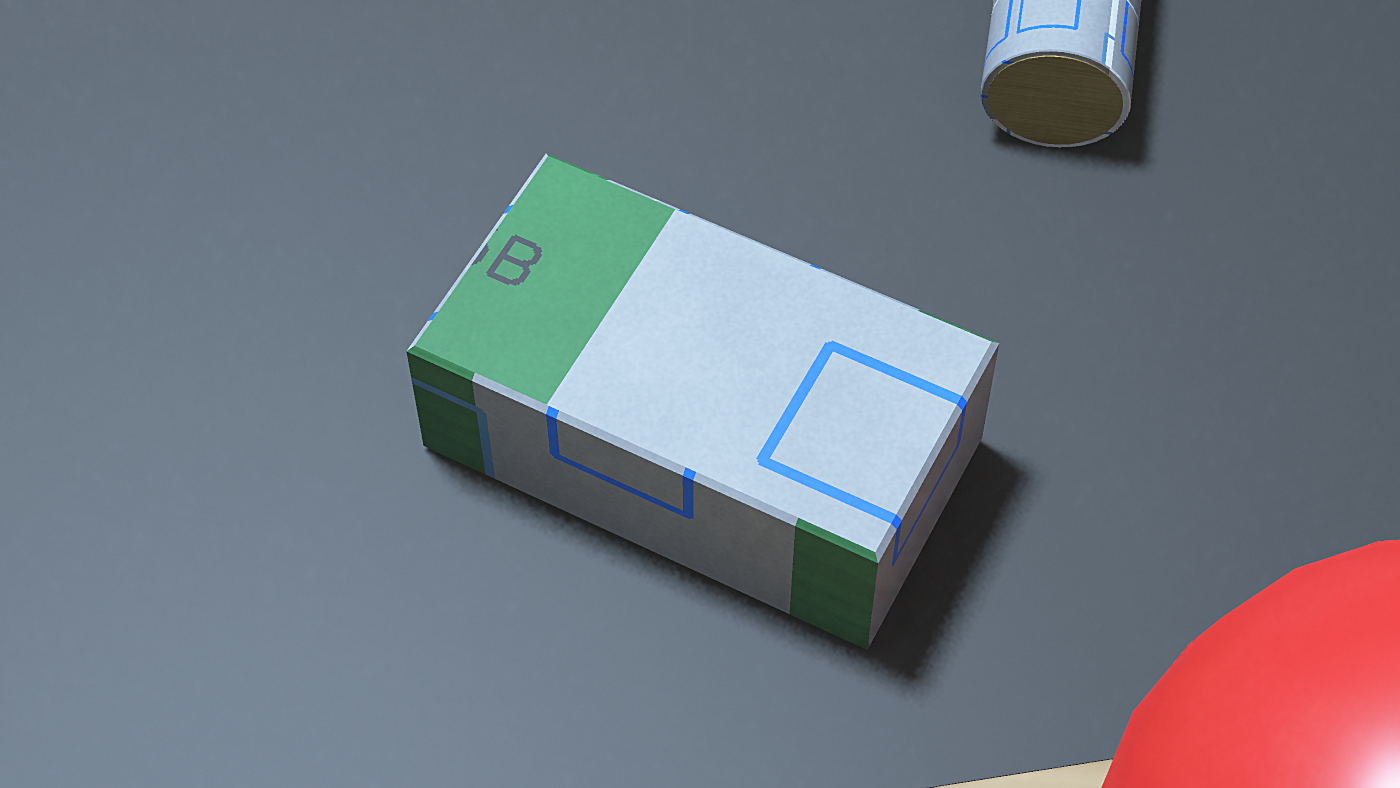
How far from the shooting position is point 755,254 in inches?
12.42

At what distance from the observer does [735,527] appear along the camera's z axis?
0.993 ft

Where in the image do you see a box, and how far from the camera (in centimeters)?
(703, 396), 30.4 centimeters

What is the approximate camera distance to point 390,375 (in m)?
0.33

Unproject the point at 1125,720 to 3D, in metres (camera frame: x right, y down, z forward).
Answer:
(0.053, 0.041, 0.307)

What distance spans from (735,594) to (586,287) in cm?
4.4

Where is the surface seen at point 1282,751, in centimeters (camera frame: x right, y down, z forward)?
(5.4, 3.3, 23.1)

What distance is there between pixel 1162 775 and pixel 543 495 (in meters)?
0.11

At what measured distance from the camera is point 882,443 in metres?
0.30

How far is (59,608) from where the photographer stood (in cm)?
31.5

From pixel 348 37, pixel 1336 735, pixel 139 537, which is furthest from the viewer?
pixel 348 37

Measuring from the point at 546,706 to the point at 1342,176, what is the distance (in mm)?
139

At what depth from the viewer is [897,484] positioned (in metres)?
0.30

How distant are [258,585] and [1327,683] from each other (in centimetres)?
14.3

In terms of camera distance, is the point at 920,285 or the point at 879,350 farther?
the point at 920,285

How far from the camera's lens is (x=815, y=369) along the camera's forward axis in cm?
30.6

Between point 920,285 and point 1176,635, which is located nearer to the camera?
point 1176,635

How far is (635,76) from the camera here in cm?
36.3
